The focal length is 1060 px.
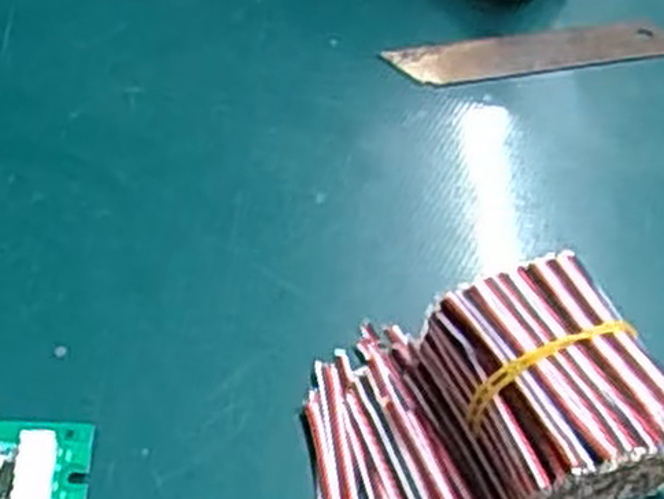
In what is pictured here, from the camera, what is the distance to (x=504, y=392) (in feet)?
0.75

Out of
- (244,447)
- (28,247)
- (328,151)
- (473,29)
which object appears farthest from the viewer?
(473,29)

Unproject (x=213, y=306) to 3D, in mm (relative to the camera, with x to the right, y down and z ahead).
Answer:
(-30, 14, 268)

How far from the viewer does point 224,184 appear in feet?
0.95

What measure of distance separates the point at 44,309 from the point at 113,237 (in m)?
0.03

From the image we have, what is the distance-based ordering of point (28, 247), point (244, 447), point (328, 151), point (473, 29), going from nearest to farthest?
point (244, 447) < point (28, 247) < point (328, 151) < point (473, 29)

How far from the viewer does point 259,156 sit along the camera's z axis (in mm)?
298

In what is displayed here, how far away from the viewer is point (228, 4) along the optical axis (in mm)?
336

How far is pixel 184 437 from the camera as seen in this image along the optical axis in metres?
0.24

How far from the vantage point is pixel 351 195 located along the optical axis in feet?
0.97

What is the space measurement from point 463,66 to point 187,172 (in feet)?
0.32

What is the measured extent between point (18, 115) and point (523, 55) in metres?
0.16

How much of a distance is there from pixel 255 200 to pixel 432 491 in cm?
9.2

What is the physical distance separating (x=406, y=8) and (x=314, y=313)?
0.13 meters

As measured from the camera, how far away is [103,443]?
0.791ft

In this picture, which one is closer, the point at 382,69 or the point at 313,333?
the point at 313,333

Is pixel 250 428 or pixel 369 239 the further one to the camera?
pixel 369 239

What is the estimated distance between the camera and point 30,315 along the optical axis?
25.9 centimetres

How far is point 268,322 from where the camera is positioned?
0.874 feet

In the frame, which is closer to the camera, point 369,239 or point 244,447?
point 244,447

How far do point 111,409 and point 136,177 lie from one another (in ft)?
0.24

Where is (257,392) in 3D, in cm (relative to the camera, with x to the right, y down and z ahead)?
(-1.8, 3.4, 25.4)

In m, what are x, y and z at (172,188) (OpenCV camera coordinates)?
(-0.044, -0.017, 0.289)
